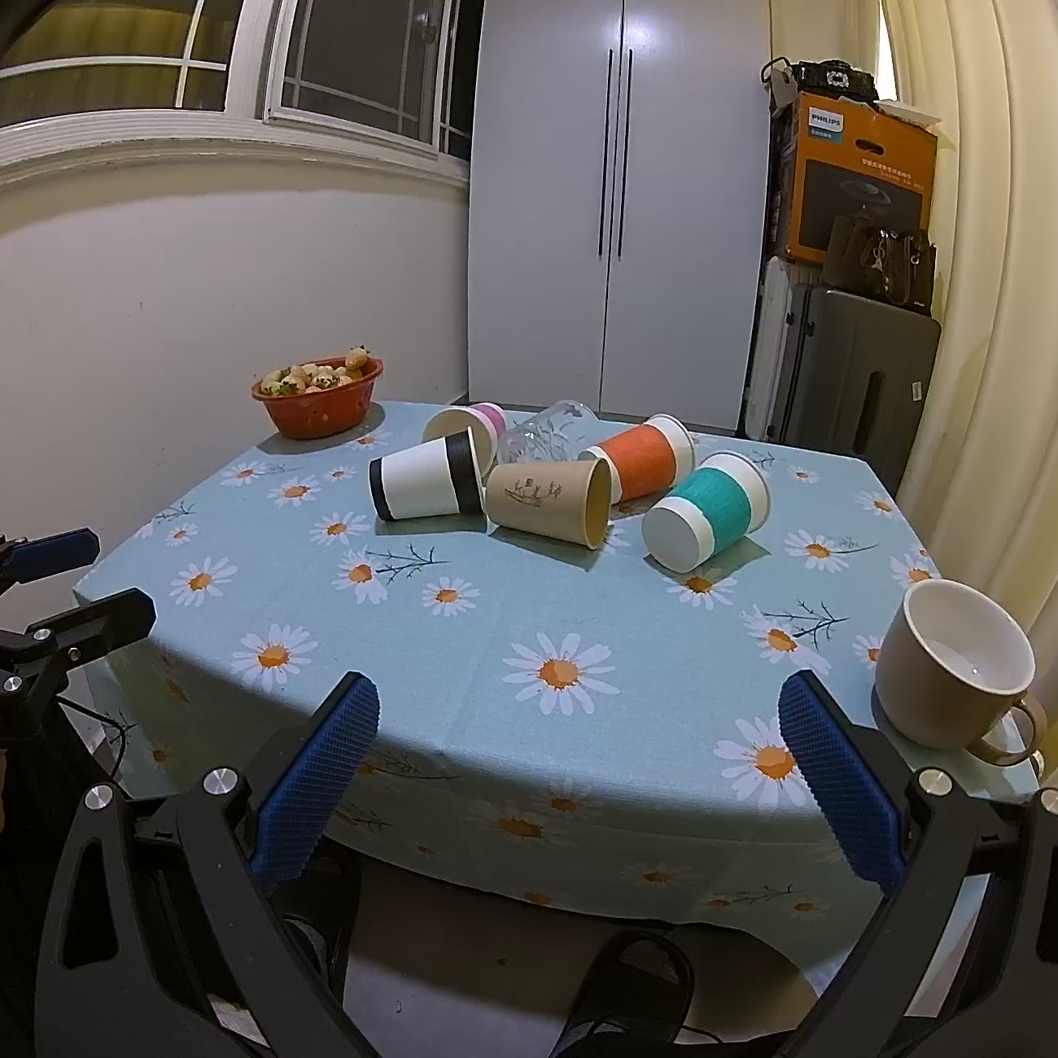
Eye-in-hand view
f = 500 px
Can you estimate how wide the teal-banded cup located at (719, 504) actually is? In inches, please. ~2.3 inches
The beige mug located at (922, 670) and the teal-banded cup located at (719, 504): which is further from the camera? the teal-banded cup
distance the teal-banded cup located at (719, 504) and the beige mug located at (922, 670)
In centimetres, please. ~18.9 centimetres
